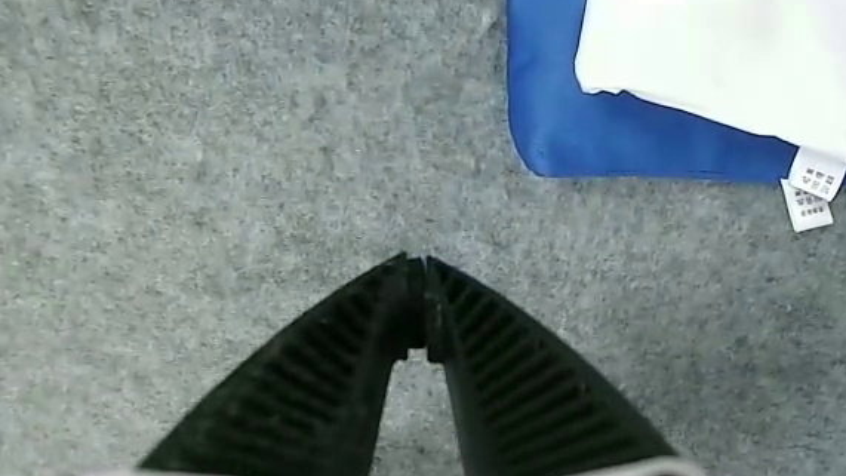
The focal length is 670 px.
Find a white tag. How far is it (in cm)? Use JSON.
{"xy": [818, 172], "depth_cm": 20.3}
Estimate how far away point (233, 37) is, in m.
0.23
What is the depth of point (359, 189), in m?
0.25
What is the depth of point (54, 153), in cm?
24.4
